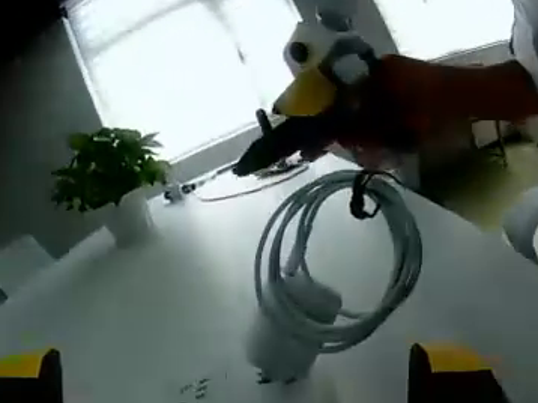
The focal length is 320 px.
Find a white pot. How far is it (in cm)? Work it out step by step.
Pixel: (128, 220)
Edge pixels: (110, 229), (148, 210)
Span in the image = √((148 - 110)² + (229 - 210)²) = 42 px
True span ≈ 12.5 cm
Depth = focal length × true span / span in the image = 320 × 12.5 / 42 = 95.2 cm
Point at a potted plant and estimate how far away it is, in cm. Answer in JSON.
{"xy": [114, 163], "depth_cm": 82.8}
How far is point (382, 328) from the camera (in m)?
0.185
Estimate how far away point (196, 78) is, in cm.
225.6
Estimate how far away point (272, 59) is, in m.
2.182
